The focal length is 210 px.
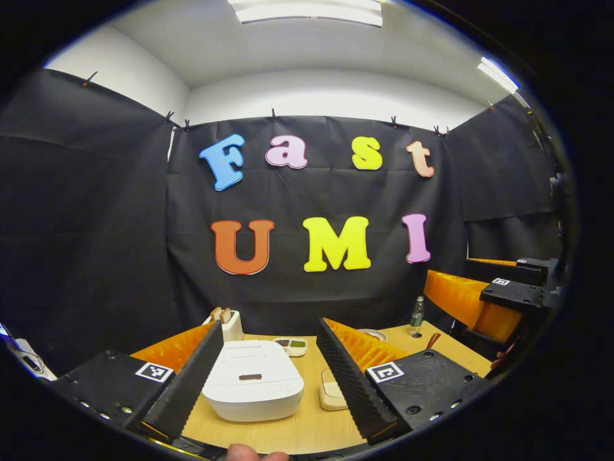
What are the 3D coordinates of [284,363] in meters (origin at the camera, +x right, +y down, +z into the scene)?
(-0.038, 0.337, 0.363)

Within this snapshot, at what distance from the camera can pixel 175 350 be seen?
0.251 feet

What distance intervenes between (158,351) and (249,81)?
194.9cm

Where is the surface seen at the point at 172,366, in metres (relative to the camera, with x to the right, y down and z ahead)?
(-0.062, 0.076, 0.061)

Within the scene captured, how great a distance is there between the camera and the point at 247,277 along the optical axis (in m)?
0.87

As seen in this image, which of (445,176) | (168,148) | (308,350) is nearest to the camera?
(308,350)

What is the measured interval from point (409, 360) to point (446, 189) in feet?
3.91

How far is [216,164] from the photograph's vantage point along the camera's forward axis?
3.003 feet

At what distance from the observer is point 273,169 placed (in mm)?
940

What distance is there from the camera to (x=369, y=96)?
1276mm

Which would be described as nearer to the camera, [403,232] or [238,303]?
[238,303]

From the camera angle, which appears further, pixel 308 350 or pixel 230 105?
pixel 230 105

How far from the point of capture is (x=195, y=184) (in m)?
0.89

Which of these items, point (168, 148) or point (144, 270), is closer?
point (144, 270)

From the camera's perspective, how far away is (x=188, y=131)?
898 mm

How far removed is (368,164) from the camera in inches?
38.91

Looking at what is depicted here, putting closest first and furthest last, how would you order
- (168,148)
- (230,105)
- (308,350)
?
(308,350), (168,148), (230,105)

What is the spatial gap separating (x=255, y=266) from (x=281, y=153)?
2.076 feet

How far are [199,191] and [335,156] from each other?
2.330 feet

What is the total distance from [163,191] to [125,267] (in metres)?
0.46

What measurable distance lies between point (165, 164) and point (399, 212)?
1236mm

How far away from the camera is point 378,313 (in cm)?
91.8

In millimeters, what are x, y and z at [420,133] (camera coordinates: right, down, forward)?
(745, -686, 1013)
